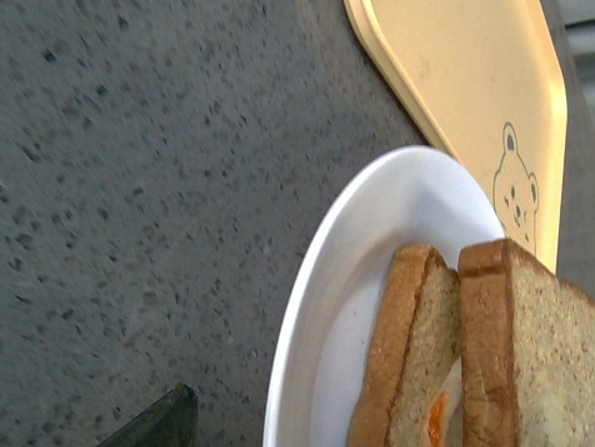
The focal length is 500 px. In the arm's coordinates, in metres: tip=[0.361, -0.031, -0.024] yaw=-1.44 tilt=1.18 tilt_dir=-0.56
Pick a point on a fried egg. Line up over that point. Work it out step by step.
Fried egg: at (440, 436)
Where the gripper would land: (281, 405)
Gap right in the picture ≈ 0.091 m
Gap up in the picture ≈ -0.007 m
Picture right, in the arm's axes = (cos(yaw), sin(yaw)) = (cos(-1.44), sin(-1.44)) = (0.130, -0.991)
Picture up, in the arm's axes = (-sin(yaw), cos(yaw)) = (0.991, 0.130)
Move = gap right × picture right + gap up × picture up = 0.091 × (0.130, -0.991) + (-0.007) × (0.991, 0.130) = (0.005, -0.091) m
Goal = tip + move = (0.361, -0.031) + (0.005, -0.091) = (0.366, -0.122) m
Length of the move = √(0.005² + (-0.091)²) = 0.091 m
Lined up before moving (within 0.02 m)? 0.091 ≥ 0.02, so no
